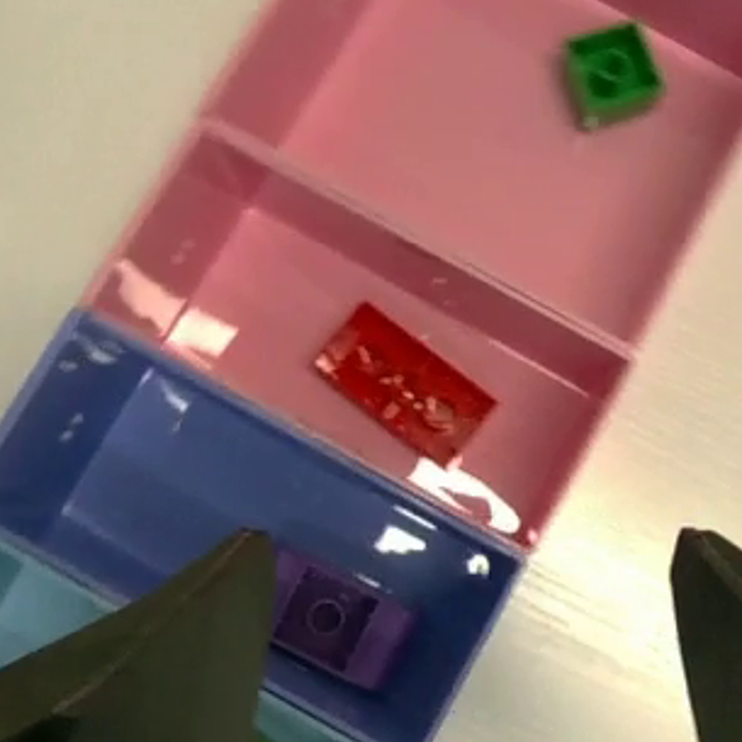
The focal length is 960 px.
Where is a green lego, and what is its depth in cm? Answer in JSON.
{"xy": [609, 69], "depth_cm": 38.4}
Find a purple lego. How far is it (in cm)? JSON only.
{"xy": [344, 628], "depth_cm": 34.5}
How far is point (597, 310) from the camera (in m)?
0.384
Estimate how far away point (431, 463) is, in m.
0.372
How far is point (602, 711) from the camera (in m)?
0.367
